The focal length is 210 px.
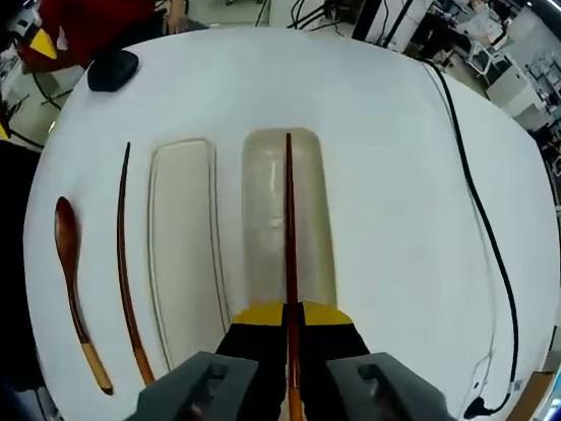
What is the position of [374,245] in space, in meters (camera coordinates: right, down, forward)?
(0.070, 0.027, 0.149)

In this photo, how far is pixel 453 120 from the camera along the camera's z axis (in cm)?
19.7

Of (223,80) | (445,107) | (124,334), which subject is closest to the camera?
(124,334)

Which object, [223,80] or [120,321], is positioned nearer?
[120,321]

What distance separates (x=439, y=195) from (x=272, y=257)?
0.550 feet

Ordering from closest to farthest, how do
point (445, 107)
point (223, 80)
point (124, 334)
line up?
point (124, 334) < point (223, 80) < point (445, 107)

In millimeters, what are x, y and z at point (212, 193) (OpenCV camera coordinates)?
(-48, -12, 148)

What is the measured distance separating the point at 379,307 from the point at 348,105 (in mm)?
181

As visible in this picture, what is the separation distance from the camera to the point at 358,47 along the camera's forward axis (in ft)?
0.72

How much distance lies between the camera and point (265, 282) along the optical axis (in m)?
0.14

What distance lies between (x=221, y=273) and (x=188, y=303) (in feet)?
0.11

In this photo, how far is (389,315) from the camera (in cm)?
13.5

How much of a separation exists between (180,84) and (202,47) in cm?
7.5

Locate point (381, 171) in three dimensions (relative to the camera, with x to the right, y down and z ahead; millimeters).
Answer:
(86, -33, 166)

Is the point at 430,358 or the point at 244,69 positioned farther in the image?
the point at 244,69

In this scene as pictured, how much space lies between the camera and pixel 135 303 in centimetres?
12.2

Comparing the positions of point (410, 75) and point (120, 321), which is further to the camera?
point (410, 75)

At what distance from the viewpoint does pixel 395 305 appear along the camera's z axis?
0.14m

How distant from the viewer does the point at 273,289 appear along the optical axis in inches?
5.26

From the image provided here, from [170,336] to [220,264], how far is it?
68mm

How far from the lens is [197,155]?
0.508 ft

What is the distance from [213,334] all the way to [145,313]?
5.4 centimetres

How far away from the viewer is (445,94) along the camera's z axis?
205mm
